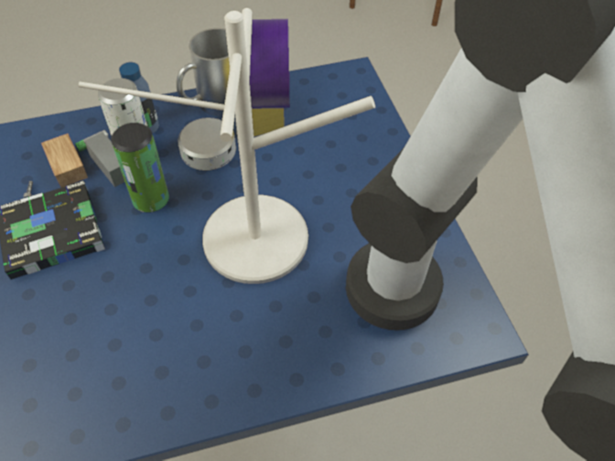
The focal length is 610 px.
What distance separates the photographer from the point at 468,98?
1.532 ft

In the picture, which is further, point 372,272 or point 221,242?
point 221,242

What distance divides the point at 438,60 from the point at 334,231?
1905 mm

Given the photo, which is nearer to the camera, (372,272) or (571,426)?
(571,426)

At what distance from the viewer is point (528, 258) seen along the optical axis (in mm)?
1965

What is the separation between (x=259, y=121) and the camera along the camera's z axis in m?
0.94

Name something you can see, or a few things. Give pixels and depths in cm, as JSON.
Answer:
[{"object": "box", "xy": [47, 230], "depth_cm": 82.2}, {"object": "can", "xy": [140, 166], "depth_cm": 78.8}, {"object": "block", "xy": [64, 160], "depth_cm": 88.8}]

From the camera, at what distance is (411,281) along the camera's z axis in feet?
2.35

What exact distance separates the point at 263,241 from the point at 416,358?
25.3cm

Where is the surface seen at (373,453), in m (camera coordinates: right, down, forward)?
(0.174, 0.585, 1.595)

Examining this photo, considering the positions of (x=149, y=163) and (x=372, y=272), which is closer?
(x=372, y=272)

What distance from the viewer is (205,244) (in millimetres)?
821

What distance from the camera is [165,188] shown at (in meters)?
0.86

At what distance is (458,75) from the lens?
1.541 ft

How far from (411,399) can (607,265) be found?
135.3 centimetres

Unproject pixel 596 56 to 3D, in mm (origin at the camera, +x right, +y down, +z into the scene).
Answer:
(179, -108, 381)

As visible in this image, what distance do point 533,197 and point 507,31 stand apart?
1.84 m

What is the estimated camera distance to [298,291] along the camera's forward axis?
0.80m
